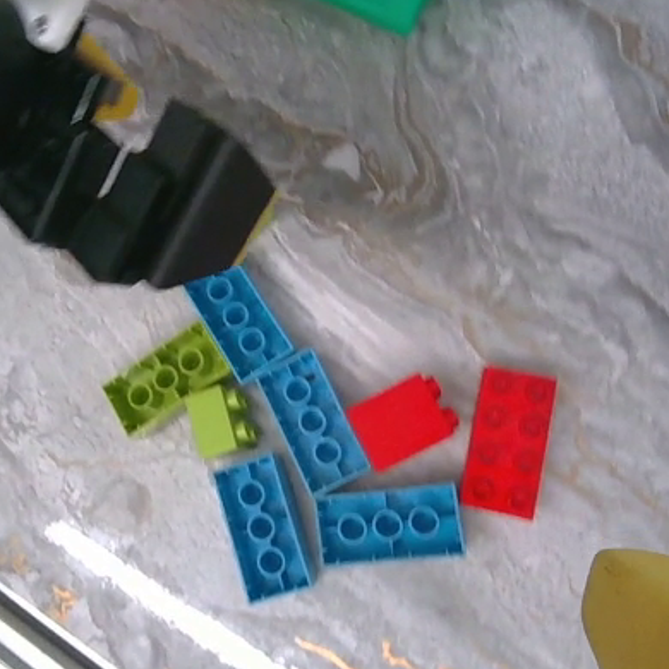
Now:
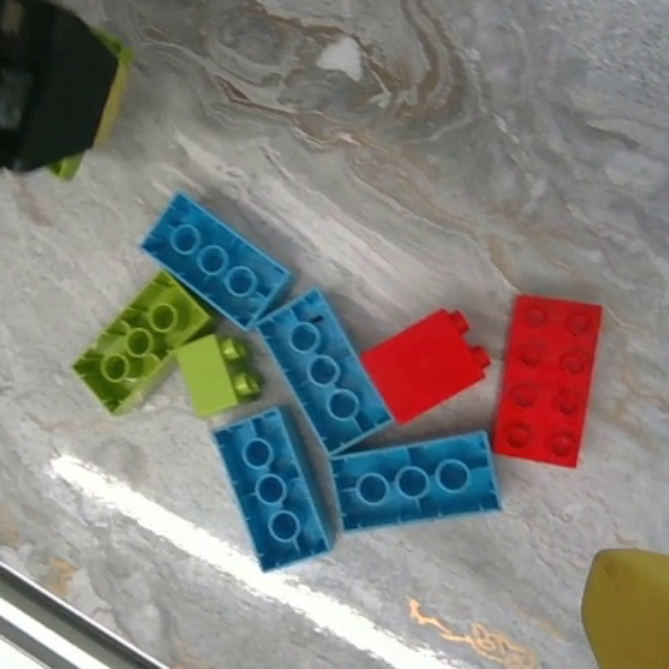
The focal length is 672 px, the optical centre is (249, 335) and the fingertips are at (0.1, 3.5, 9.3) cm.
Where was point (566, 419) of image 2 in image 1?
[524, 476]
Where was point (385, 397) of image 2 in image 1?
[364, 447]
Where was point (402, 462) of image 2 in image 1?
[379, 506]
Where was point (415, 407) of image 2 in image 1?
[391, 457]
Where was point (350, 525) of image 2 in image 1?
[330, 560]
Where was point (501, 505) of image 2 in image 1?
[466, 552]
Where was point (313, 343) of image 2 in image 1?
[304, 396]
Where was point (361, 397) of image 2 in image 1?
[343, 447]
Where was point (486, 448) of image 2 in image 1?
[454, 499]
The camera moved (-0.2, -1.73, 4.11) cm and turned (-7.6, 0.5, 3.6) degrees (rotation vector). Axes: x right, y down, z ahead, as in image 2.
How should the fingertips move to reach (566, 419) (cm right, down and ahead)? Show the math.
Same point in image 1: (524, 476)
Lens distortion: small
With the camera's turn undone = (524, 476) rotated by (7.6, -0.5, -3.6) degrees = (518, 368)
Parallax in y = 368 - 419 = -51 px
Pixels from centre = 368 - 335 = 33 px
Depth = (focal length * move down - pixels from centre * move ahead) / parallax = (672 * (-1.73) - 33 * 4.11) / (-51) = (-1162.56 - 135.63) / (-51) = -1298.19 / (-51) = 25.5 cm
Right of the camera = (x - centre x) * depth / focal length = (566 - 249) * 25.5 / 672 = 12.0 cm
Down from the camera = (y - centre y) * depth / focal length = (419 - 335) * 25.5 / 672 = 3.2 cm
From the fingertips = (right, down, depth) - fingertips = (12.0, 3.2, 25.5) - (0.1, 3.5, 9.3) = (11.9, -0.3, 16.2) cm
Between the fingers? no
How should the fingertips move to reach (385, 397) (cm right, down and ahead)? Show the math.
Same point in image 1: (364, 447)
Lens distortion: small
With the camera's turn undone = (364, 447) rotated by (7.6, -0.5, -3.6) degrees = (361, 350)
Parallax in y = 350 - 397 = -47 px
Pixels from centre = 350 - 335 = 15 px
Depth = (focal length * move down - pixels from centre * move ahead) / parallax = (672 * (-1.73) - 15 * 4.11) / (-47) = (-1162.56 - 61.65) / (-47) = -1224.21 / (-47) = 26.0 cm
Right of the camera = (x - centre x) * depth / focal length = (385 - 249) * 26.0 / 672 = 5.3 cm
Down from the camera = (y - centre y) * depth / focal length = (397 - 335) * 26.0 / 672 = 2.4 cm
From the fingertips = (right, down, depth) - fingertips = (5.3, 2.4, 26.0) - (0.1, 3.5, 9.3) = (5.2, -1.1, 16.7) cm
Between the fingers? no
